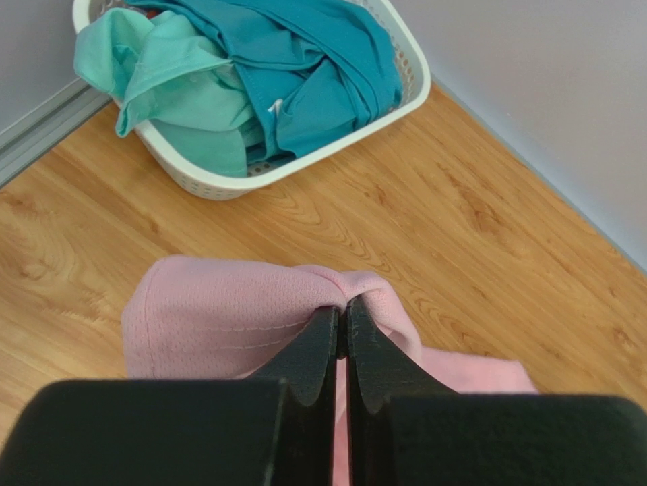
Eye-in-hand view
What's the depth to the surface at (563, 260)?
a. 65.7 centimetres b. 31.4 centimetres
a.
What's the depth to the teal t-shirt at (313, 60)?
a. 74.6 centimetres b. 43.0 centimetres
b.
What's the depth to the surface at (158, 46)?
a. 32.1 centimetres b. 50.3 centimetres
a.
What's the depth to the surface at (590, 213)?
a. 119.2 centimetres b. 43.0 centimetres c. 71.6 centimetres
c.
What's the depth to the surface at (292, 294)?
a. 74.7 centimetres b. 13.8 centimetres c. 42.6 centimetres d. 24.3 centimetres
b.
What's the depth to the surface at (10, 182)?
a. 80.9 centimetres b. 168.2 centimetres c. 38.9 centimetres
c.
